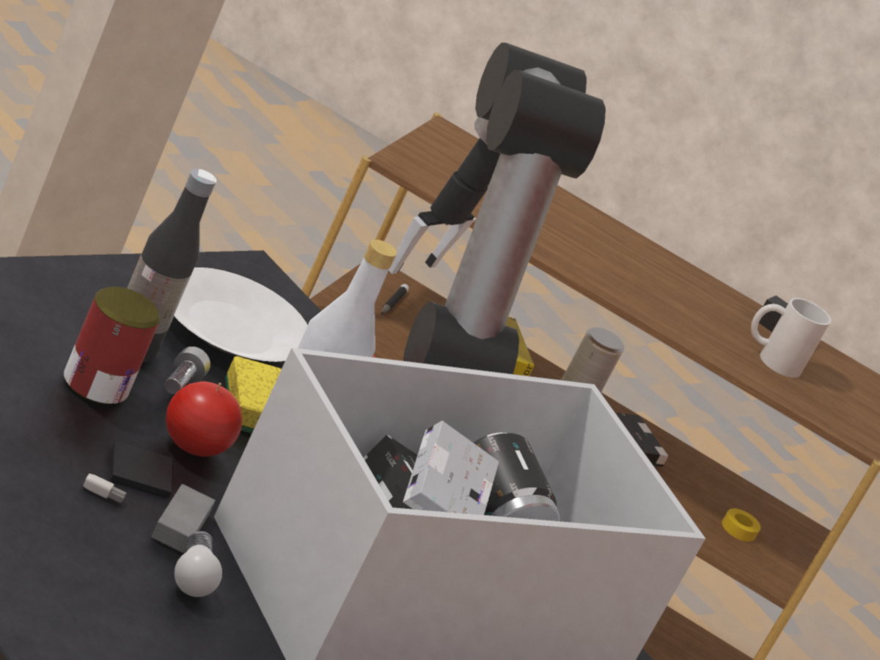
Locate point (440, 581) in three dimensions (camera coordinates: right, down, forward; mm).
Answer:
(0, 242, 2357)

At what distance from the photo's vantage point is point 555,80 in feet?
9.11

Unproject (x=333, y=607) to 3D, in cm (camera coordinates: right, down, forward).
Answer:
(-10.2, 26.4, 233.4)

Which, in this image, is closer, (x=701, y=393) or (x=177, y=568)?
(x=177, y=568)

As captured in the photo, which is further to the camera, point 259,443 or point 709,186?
point 709,186

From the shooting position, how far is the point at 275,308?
2.95 metres

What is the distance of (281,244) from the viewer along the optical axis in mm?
5234

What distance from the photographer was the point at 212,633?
2.38 meters

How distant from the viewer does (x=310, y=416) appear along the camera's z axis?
2410mm

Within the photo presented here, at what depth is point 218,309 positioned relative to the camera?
291.6cm

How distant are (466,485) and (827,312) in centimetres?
331.8

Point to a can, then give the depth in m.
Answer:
(111, 345), 2.604 m

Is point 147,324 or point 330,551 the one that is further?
point 147,324

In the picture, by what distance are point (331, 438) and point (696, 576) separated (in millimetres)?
2510

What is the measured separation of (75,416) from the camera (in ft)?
8.54

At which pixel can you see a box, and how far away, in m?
(450, 474), 2.420 m

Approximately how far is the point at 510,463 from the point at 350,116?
11.472ft

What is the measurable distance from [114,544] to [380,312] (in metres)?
1.51

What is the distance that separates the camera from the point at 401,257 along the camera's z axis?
9.650 ft
